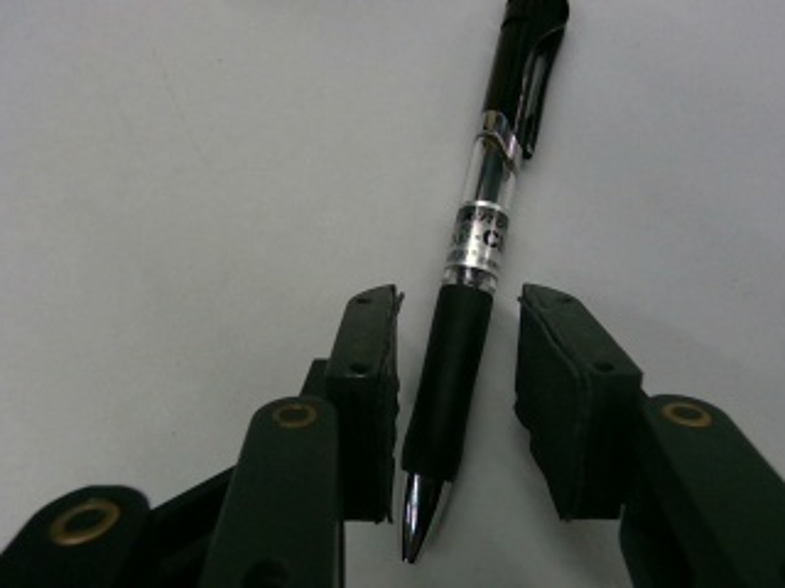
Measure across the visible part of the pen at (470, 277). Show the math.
Actual size ≈ 1.1 cm
Edges: (444, 271), (497, 284)
Size in the image = sqrt((497 - 444)^2 + (284 - 271)^2) = 55 px
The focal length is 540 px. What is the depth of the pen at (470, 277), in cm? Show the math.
Distance = focal length * actual size / size in the image = 540 * 1.1 / 55 = 10.8 cm
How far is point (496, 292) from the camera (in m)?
0.120
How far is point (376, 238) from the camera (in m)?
0.127
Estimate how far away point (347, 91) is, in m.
0.140
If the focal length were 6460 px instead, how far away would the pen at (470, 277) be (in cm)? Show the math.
Distance = focal length * actual size / size in the image = 6460 * 1.1 / 55 = 129.2 cm
